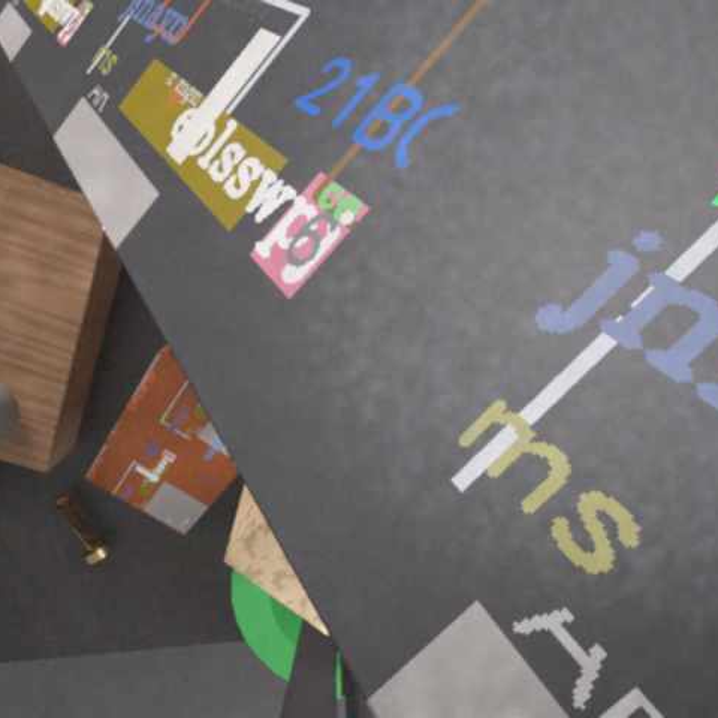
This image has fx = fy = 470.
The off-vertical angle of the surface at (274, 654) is 90°.
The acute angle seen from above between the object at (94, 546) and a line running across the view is 65°.
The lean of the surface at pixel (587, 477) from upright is 42°.
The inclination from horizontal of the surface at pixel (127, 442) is 21°.
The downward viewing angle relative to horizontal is 75°.
